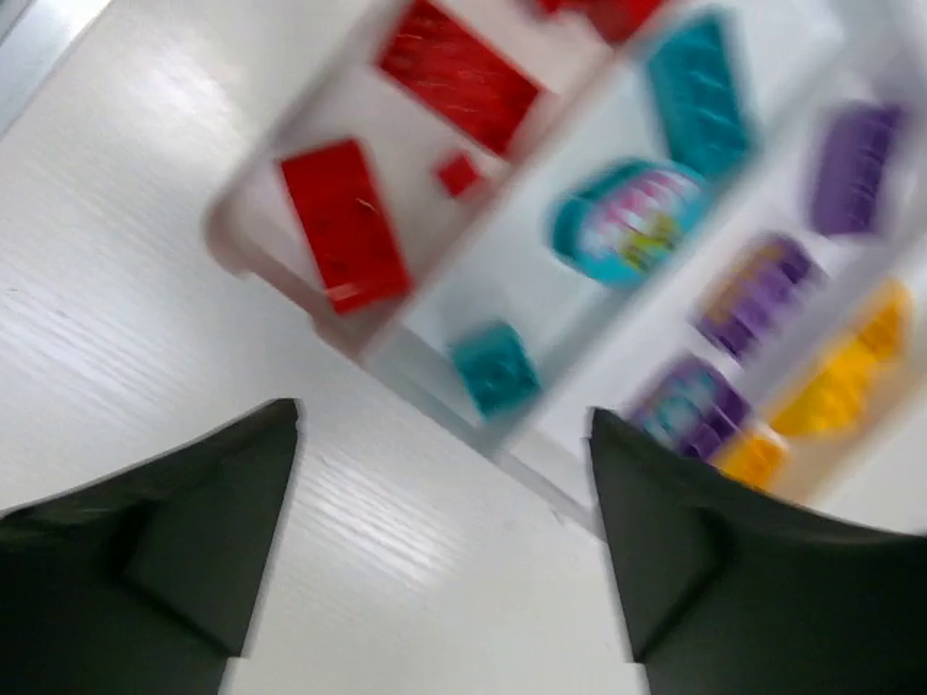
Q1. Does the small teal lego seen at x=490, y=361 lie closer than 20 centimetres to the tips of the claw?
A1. yes

